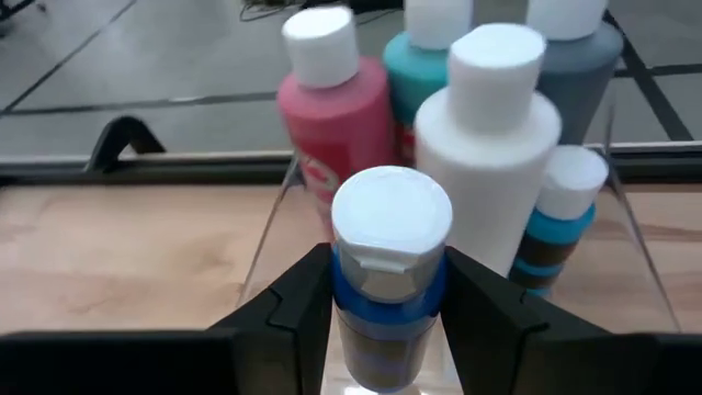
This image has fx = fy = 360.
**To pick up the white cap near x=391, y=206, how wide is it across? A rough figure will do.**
25 millimeters.

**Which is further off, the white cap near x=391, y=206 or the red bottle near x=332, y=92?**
The red bottle.

